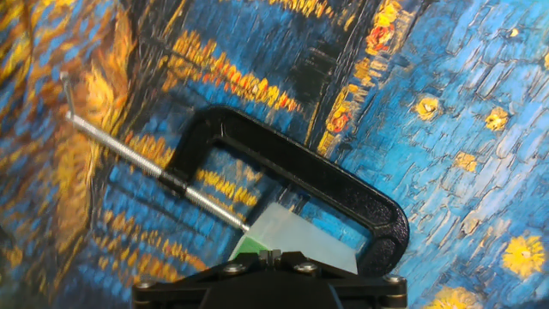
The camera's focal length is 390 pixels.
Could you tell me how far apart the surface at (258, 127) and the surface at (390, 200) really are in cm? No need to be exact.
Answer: 17 cm
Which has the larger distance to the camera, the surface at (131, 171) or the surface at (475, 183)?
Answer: the surface at (131, 171)
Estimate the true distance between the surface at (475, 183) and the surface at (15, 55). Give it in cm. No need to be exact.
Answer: 60 cm
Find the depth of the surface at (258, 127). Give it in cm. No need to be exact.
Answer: 46 cm
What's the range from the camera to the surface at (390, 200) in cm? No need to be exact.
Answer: 44 cm
